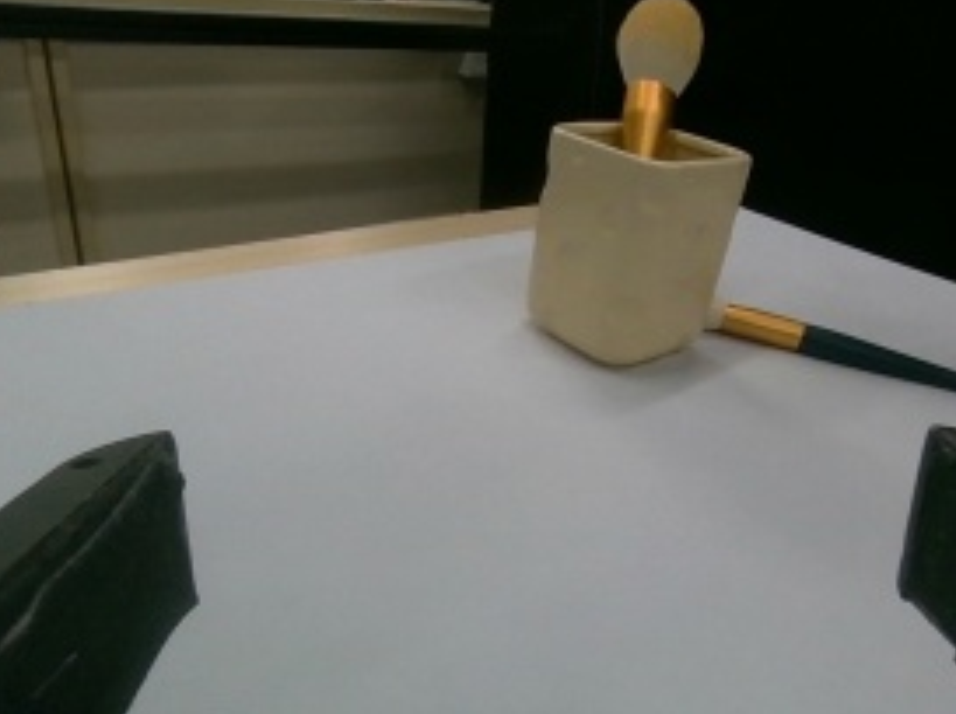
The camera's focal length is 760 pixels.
> i need the depth for the gold ferrule seen at 646,96
(Unit: cm) No need to be exact. Tell me briefly.
38cm, roughly.
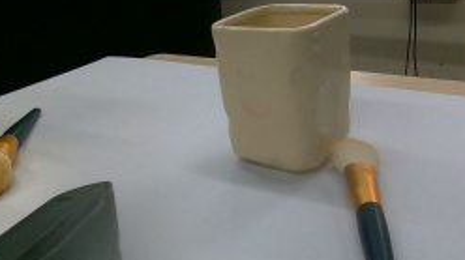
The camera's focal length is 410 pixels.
> i need the depth for the cup
(Unit: cm) No need to be exact. Tell me briefly.
26cm, roughly.
